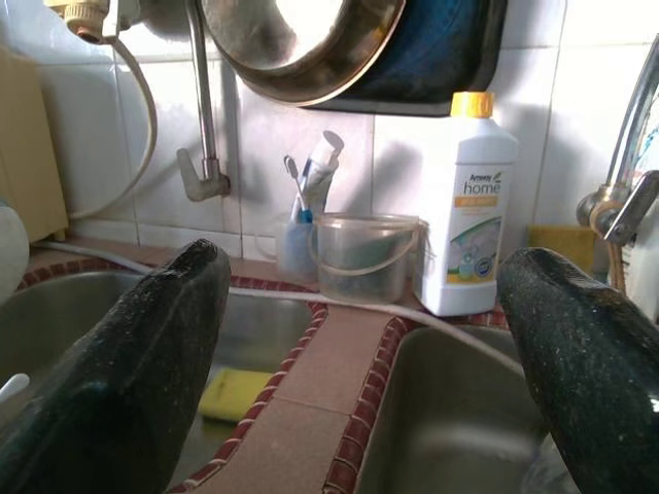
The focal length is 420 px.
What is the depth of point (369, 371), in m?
0.347
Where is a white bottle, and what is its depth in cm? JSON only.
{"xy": [467, 175], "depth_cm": 39.0}
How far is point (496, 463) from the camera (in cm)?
44.2
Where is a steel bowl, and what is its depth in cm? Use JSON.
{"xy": [299, 51], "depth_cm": 42.1}
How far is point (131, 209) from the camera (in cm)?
64.6
